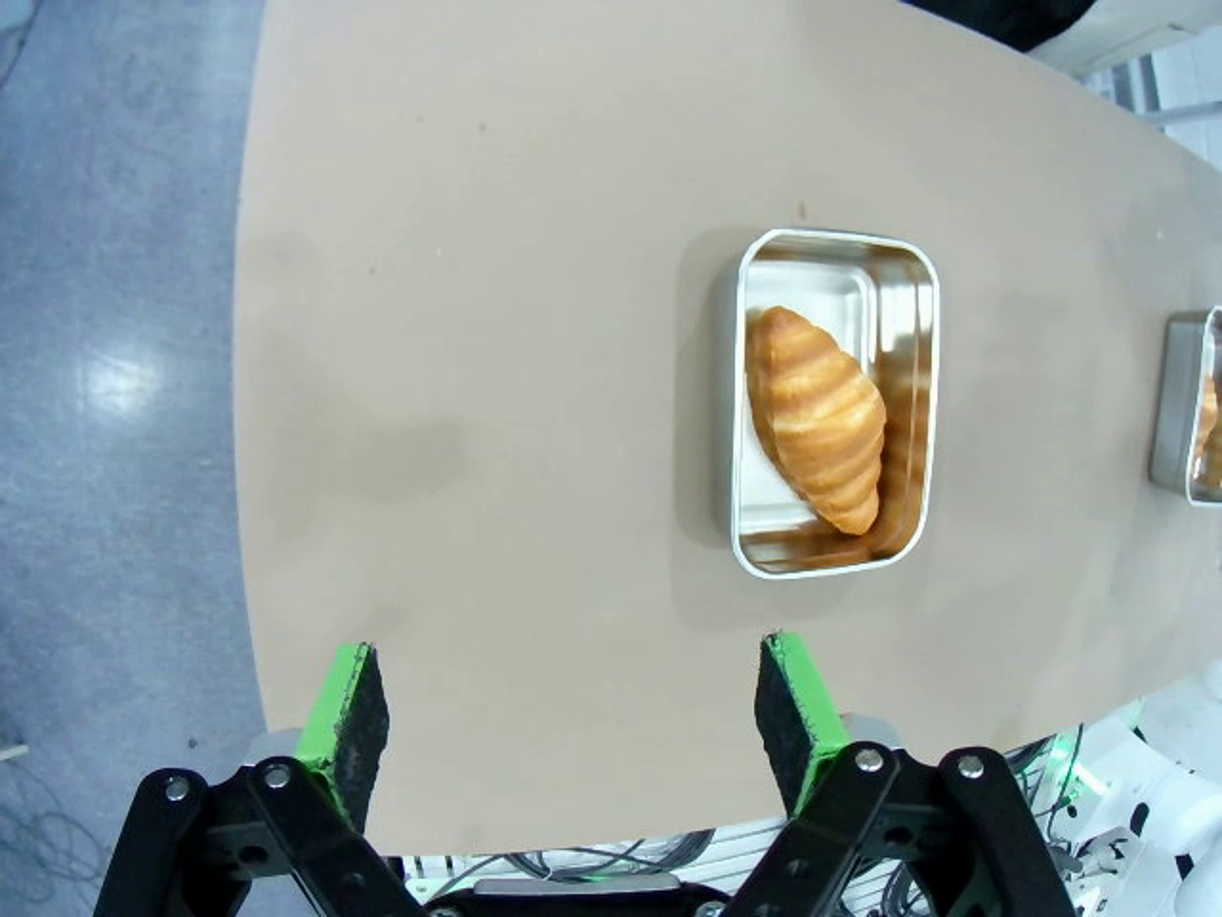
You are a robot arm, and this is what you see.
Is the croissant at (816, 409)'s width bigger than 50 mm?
yes

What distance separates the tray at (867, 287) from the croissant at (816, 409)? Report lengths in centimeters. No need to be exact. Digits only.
10

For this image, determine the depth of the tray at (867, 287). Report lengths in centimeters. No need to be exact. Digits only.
40

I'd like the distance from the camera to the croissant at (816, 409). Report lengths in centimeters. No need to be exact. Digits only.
36

